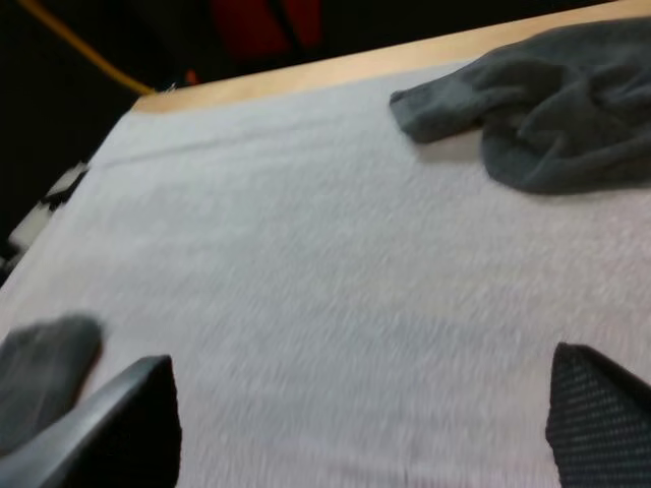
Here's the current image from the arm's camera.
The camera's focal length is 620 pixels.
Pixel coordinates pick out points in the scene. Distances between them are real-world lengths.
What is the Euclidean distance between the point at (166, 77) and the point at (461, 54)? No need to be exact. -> 86cm
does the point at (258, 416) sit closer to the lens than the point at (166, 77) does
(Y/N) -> Y.
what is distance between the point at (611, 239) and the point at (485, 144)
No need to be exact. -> Somewhere around 13cm.
